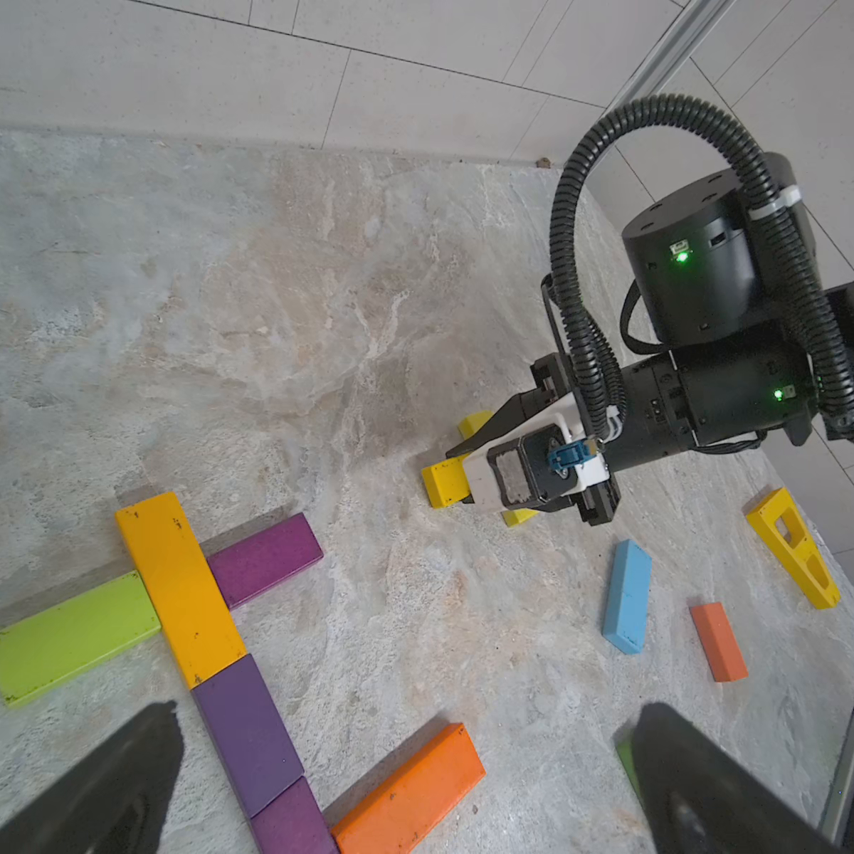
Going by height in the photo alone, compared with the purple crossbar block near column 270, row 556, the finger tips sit lower.
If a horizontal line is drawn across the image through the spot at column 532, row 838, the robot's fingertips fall above it.
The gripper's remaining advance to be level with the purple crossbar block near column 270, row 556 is 15 cm.
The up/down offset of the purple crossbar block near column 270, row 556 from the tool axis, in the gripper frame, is 8 cm down.
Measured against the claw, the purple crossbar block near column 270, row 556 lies left.
